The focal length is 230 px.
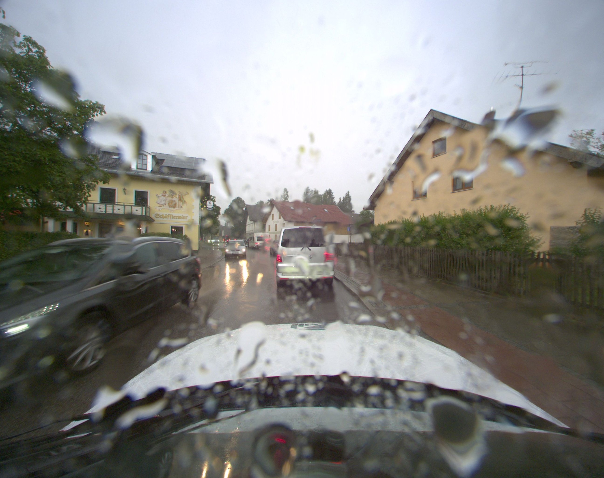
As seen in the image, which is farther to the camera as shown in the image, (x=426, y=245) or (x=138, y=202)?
(x=138, y=202)

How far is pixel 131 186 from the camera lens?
19.3 meters

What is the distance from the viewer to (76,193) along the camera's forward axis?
7678mm

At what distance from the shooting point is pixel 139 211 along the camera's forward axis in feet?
60.5

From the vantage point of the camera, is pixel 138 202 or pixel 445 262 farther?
pixel 138 202

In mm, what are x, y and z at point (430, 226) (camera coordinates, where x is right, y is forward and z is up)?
(4328, 7880, 364)

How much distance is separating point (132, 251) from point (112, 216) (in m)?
16.4

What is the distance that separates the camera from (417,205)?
1418 cm

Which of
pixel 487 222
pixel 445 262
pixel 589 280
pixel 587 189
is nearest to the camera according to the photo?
pixel 589 280

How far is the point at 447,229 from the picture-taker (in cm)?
696

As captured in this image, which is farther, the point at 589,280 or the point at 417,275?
the point at 417,275

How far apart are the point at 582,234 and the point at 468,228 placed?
12.2 ft

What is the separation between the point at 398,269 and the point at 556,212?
19.9 ft

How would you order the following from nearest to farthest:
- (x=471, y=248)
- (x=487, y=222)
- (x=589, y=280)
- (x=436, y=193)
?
(x=589, y=280) < (x=487, y=222) < (x=471, y=248) < (x=436, y=193)

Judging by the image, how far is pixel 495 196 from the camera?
10.3 metres

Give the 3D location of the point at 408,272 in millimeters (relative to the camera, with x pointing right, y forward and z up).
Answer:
(4023, 8854, -1336)

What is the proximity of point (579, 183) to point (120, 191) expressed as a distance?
90.5 ft

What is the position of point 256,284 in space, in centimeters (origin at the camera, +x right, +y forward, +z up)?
(-147, 667, -136)

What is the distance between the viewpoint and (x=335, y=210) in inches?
1976

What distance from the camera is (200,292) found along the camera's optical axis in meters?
5.97

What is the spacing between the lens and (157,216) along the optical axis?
20.1 m

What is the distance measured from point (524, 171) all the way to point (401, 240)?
18.8 feet

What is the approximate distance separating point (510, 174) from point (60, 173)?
17.6 metres
